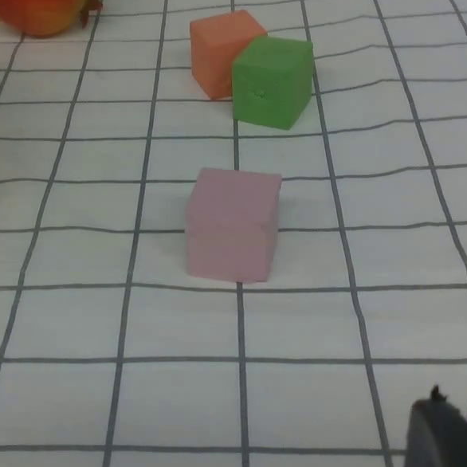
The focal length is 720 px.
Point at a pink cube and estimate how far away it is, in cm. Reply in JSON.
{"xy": [234, 196], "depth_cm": 31.9}
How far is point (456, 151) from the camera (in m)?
0.392
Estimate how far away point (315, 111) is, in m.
0.430
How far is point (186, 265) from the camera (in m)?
0.342
